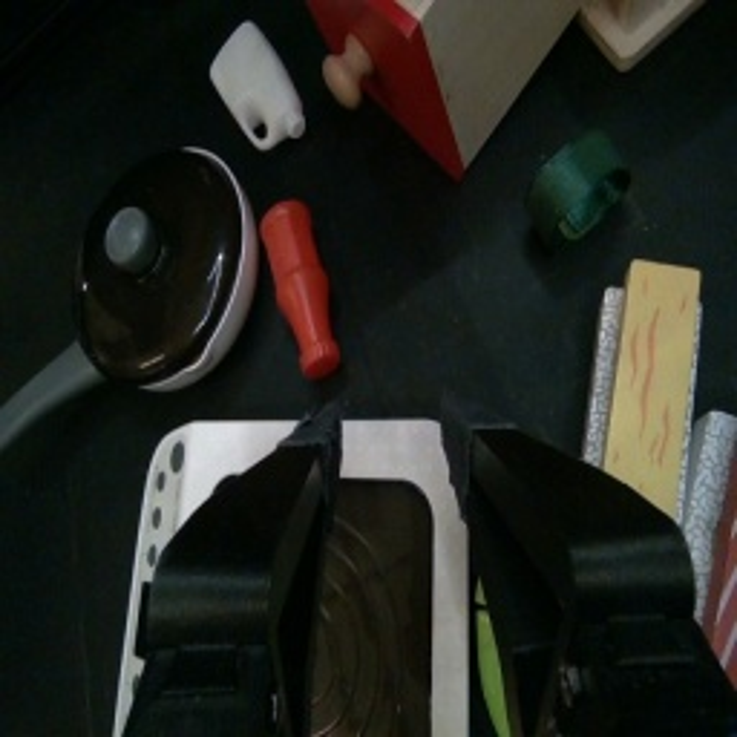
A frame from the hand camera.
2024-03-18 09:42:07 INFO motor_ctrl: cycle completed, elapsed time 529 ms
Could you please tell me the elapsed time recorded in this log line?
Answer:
529 ms
Work out how far the point at 381,450 is from the camera's viewpoint. (in centimeters) Answer in a sentence.
Answer:
Seen from the camera, the point at 381,450 lies at a depth of 19.8 cm.
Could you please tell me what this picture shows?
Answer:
A black gripper is held over a dark surface with a lidded toy-like pan, a red bottle-shaped object, a small white jug-shaped container, a red and wooden box with a knob, a green band-like object, a yellow block and a white-framed panel.
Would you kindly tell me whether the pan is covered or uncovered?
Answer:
The pan is covered with a dark, shiny lid.
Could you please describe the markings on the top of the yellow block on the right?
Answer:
It has wavy reddish-orange streaks on a yellow surface.
